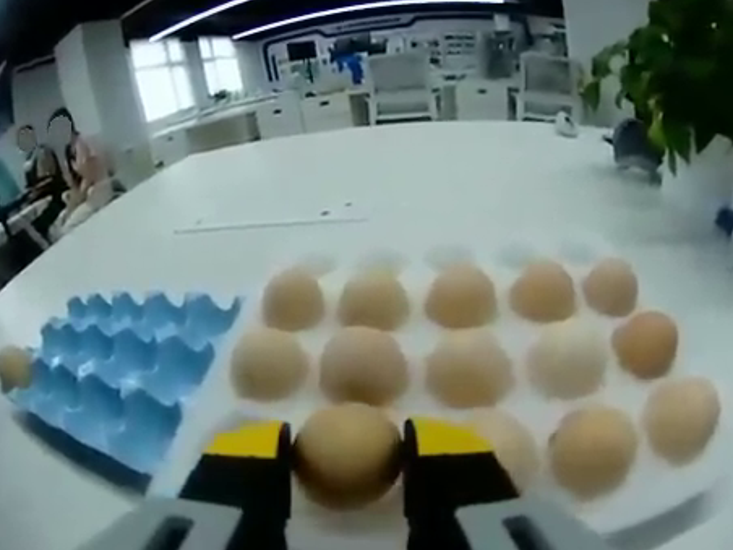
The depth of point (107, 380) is seventeen centimetres.
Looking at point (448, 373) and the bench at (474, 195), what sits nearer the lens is point (448, 373).
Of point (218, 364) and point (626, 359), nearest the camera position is point (626, 359).
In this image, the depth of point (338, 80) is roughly two hundred thirty-seven centimetres.
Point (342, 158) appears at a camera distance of sixty-three centimetres.
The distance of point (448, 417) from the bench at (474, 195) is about thirty-four centimetres.
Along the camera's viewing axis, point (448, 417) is fourteen centimetres out.
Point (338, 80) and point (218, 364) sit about two hundred seventy-one centimetres from each other.
